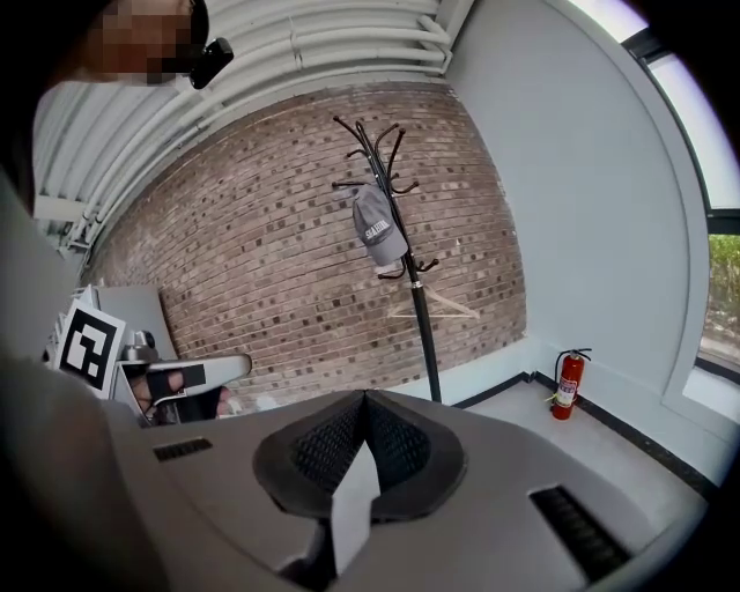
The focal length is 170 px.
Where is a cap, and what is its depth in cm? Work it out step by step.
Pixel: (386, 245)
Endpoints: (357, 233), (392, 218)
Size in the image = √((392 − 357)² + (233 − 218)²) = 38 px
Physical size ≈ 12.6 cm
Distance from the camera = focal length × physical size ÷ size in the image = 170 × 12.6 ÷ 38 = 56.4 cm
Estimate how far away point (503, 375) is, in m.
1.06
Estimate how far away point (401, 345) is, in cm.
104.5
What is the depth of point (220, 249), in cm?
89.5
